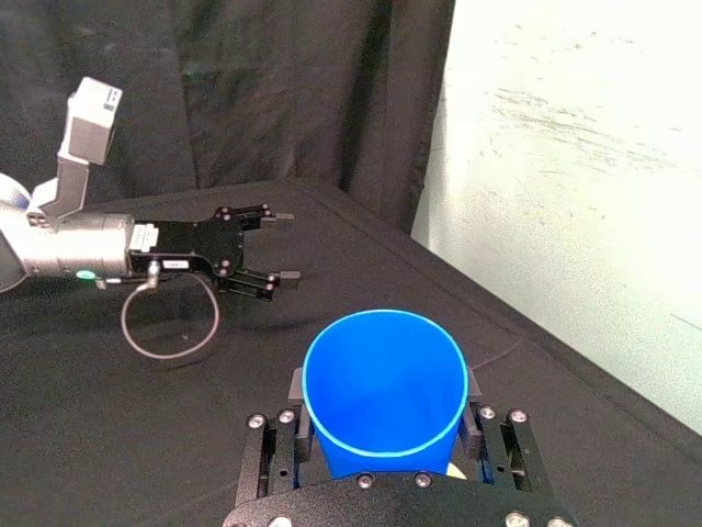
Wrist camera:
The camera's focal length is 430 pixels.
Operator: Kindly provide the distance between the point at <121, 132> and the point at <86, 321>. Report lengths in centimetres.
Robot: 38.1cm
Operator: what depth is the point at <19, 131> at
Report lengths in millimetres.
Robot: 648mm
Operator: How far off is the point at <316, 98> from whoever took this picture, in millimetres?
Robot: 811mm
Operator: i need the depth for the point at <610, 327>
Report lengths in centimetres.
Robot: 71.0cm
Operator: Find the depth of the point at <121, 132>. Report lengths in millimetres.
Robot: 702mm
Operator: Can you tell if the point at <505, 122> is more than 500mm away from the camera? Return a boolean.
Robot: True
